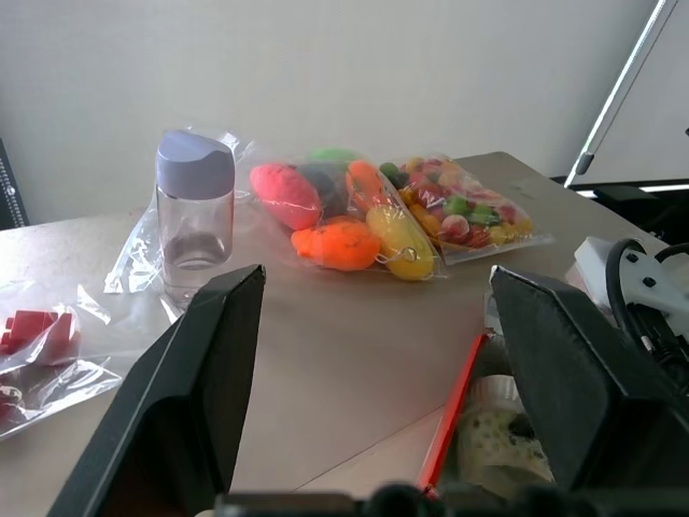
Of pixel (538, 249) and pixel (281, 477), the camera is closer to pixel (281, 477).
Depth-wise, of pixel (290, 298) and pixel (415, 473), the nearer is pixel (415, 473).
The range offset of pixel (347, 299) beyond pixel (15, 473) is six inches.
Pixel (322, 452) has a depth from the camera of eleven inches.
